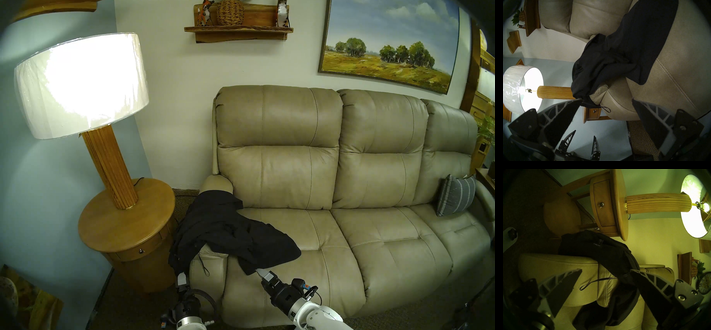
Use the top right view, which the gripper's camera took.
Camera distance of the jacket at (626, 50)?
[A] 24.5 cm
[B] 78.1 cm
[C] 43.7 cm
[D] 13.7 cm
A
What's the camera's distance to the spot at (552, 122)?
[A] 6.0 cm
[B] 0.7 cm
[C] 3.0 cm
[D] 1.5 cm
A
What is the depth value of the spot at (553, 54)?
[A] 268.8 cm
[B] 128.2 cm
B
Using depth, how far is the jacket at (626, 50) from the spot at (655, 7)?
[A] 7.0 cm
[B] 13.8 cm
B
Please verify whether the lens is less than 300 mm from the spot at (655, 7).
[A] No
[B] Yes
B
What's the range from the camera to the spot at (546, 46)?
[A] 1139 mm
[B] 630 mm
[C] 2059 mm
A
